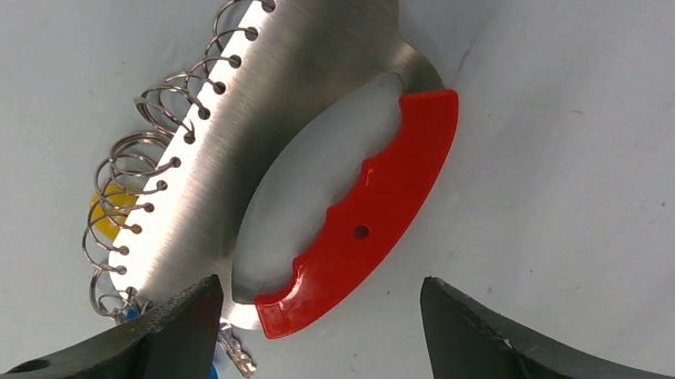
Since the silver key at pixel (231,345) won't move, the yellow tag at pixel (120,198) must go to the right in the image to meet it.
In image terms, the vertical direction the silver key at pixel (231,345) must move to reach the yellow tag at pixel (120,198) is up.
